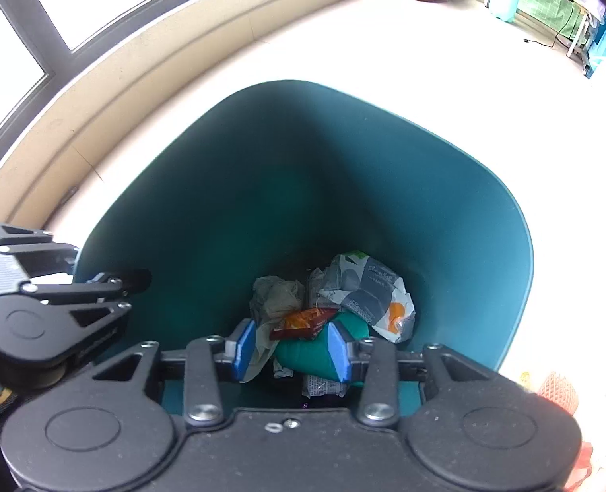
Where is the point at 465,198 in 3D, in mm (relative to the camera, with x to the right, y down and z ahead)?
(104, -31, 169)

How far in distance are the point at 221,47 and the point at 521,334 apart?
36.48 inches

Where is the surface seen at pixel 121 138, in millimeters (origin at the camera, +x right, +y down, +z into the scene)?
(-450, -274, 611)

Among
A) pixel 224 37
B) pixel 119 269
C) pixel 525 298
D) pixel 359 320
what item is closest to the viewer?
pixel 525 298

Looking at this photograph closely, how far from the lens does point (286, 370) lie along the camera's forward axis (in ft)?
1.118

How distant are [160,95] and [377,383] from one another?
31.25 inches

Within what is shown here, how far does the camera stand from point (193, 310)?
28.5 centimetres

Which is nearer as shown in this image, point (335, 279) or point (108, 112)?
point (335, 279)

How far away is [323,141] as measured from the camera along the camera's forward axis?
0.232 meters

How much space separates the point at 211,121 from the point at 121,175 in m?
0.497

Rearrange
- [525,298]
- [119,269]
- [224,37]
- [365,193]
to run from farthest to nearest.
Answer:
1. [224,37]
2. [365,193]
3. [119,269]
4. [525,298]

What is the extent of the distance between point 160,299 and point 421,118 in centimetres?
55.5

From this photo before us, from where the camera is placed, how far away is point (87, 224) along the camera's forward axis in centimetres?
51.6

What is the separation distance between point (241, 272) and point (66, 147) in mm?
568

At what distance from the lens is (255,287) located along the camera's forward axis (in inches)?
15.00

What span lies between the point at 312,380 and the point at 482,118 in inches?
24.17

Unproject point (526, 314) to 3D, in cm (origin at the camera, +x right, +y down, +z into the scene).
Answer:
(34.8, 10.2, 35.7)

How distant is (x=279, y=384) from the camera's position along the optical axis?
347mm

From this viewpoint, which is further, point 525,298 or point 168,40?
point 168,40

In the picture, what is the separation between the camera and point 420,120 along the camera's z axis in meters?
0.525

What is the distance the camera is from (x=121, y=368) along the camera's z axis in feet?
0.239

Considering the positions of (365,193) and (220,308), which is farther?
(220,308)

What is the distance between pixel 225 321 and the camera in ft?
1.150
